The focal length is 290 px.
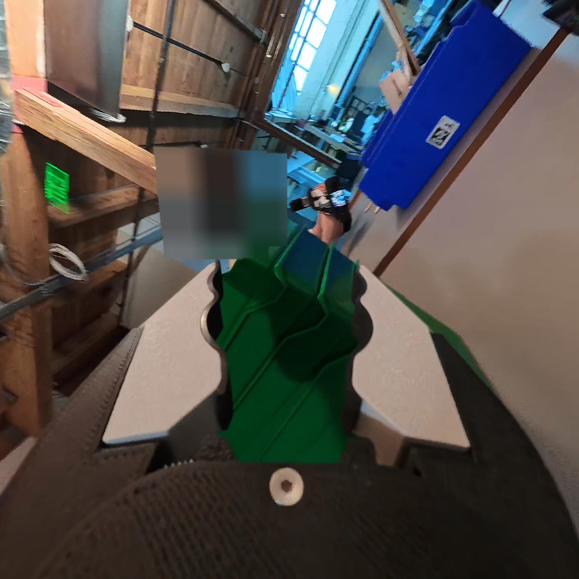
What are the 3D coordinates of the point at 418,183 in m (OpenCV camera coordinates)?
(0.234, -0.191, 0.517)

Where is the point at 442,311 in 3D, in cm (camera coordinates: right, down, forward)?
(14.6, 2.1, 27.3)

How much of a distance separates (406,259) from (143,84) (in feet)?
13.890

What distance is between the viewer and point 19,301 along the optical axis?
2571 millimetres

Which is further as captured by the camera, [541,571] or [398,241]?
[398,241]

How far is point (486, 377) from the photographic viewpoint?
0.619 feet

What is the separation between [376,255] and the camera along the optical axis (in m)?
0.572

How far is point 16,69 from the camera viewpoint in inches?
68.20

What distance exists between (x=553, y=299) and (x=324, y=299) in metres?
0.144

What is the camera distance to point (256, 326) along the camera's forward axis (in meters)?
0.153

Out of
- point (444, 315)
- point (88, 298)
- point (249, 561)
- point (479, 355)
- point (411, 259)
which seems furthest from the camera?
point (88, 298)

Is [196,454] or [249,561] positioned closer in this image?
[249,561]

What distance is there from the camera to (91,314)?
476.2 centimetres

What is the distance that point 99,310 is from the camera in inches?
194.46

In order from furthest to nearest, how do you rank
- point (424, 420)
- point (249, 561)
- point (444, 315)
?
1. point (444, 315)
2. point (424, 420)
3. point (249, 561)

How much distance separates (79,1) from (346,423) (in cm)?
258.8

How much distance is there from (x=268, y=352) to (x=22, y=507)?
11.4 cm

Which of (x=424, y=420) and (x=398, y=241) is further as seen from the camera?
(x=398, y=241)

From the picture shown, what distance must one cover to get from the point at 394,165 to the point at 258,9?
611.4 cm

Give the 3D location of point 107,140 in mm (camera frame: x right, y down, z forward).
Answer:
(-1147, -940, 1799)

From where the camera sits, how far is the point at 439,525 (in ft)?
0.149

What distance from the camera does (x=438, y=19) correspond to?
365.0cm

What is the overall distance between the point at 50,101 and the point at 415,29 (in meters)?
5.547
